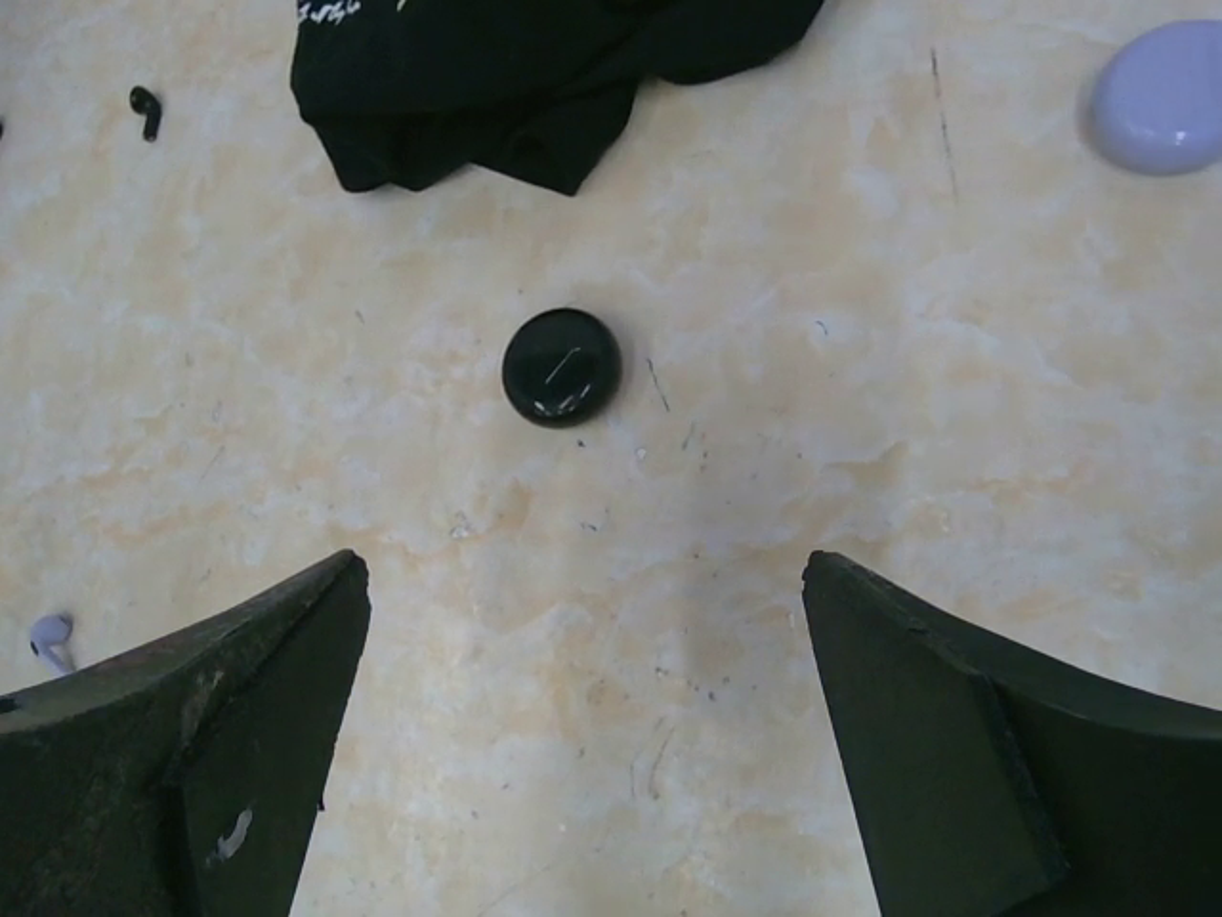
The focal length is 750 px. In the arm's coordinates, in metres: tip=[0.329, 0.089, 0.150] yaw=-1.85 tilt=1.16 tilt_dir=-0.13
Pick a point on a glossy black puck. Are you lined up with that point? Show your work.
Glossy black puck: pixel (562, 367)
Where the gripper would land if it went straight down: (717, 612)
Gap right in the picture ≈ -0.052 m
Gap up in the picture ≈ 0.092 m
Picture right, in the arm's axes = (cos(yaw), sin(yaw)) = (cos(-1.85), sin(-1.85)) = (-0.276, -0.961)
Picture up, in the arm's axes = (-sin(yaw), cos(yaw)) = (0.961, -0.276)
Move = gap right * picture right + gap up * picture up = -0.052 * (-0.276, -0.961) + 0.092 * (0.961, -0.276) = (0.103, 0.025) m
Goal = tip + move = (0.329, 0.089) + (0.103, 0.025) = (0.432, 0.114) m
Distance to move = sqrt(0.103^2 + 0.025^2) = 0.106 m
Lined up (within 0.02 m)? 0.106 >= 0.02, so no
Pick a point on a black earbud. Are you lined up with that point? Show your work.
Black earbud: pixel (142, 100)
Where the gripper would land if it went straight down: (717, 612)
Gap right in the picture ≈ -0.318 m
Gap up in the picture ≈ 0.294 m
Picture right, in the arm's axes = (cos(yaw), sin(yaw)) = (cos(-1.85), sin(-1.85)) = (-0.276, -0.961)
Picture up, in the arm's axes = (-sin(yaw), cos(yaw)) = (0.961, -0.276)
Move = gap right * picture right + gap up * picture up = -0.318 * (-0.276, -0.961) + 0.294 * (0.961, -0.276) = (0.370, 0.224) m
Goal = tip + move = (0.329, 0.089) + (0.370, 0.224) = (0.699, 0.313) m
Distance to move = sqrt(0.370^2 + 0.224^2) = 0.433 m
Lined up (within 0.02 m)? 0.433 >= 0.02, so no
